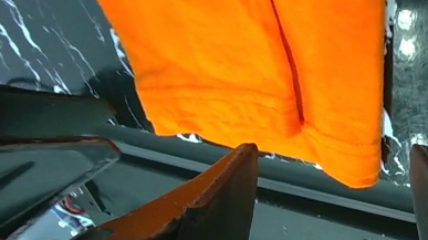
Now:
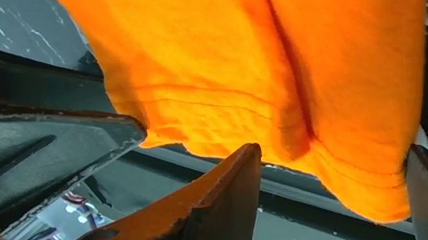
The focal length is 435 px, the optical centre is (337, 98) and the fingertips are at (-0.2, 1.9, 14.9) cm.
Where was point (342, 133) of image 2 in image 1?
[328, 113]
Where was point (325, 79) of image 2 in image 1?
[316, 74]
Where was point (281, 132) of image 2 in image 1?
[281, 115]
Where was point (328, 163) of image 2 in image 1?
[315, 140]
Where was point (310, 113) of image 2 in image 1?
[302, 103]
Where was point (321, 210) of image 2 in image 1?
[307, 199]
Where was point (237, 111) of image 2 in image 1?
[244, 104]
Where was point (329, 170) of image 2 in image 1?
[316, 146]
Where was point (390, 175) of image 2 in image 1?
[363, 145]
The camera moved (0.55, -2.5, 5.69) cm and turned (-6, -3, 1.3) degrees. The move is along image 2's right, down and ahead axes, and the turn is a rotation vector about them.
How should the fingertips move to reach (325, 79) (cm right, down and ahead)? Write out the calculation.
Match in image 1: (316, 74)
Lens distortion: small
Without the rotation = (316, 74) rotated by (6, 3, -1.3) degrees = (338, 28)
Shift in y = 28 - 79 = -51 px
Pixels from centre = 28 - 98 = -70 px
Depth = (focal length × move down - pixels from centre × move ahead) / shift = (435 × (-2.5) - (-70) × 5.69) / (-51) = (-1087.5 - (-398.3)) / (-51) = -689.2 / (-51) = 13.5 cm
Right of the camera = (x - centre x) × depth / focal length = (325 - 337) × 13.5 / 435 = -0.4 cm
Down from the camera = (y - centre y) × depth / focal length = (79 - 98) × 13.5 / 435 = -0.6 cm
From the fingertips = (right, down, depth) - fingertips = (-0.4, -0.6, 13.5) - (-0.2, 1.9, 14.9) = (-0.2, -2.5, -1.4) cm
Is that point where the fingertips would close? no
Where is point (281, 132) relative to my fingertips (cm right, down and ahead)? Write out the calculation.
Match in image 1: (281, 115)
Lens distortion: small
Without the rotation = (281, 115) rotated by (6, 3, -1.3) degrees = (304, 70)
Shift in y = 70 - 132 = -62 px
Pixels from centre = 70 - 98 = -28 px
Depth = (focal length × move down - pixels from centre × move ahead) / shift = (435 × (-2.5) - (-28) × 5.69) / (-62) = (-1087.5 - (-159.32)) / (-62) = -928.18 / (-62) = 15.0 cm
Right of the camera = (x - centre x) × depth / focal length = (281 - 337) × 15.0 / 435 = -1.9 cm
Down from the camera = (y - centre y) × depth / focal length = (132 - 98) × 15.0 / 435 = 1.2 cm
From the fingertips = (right, down, depth) - fingertips = (-1.9, 1.2, 15.0) - (-0.2, 1.9, 14.9) = (-1.7, -0.7, 0.1) cm
Is that point where the fingertips would close? maybe
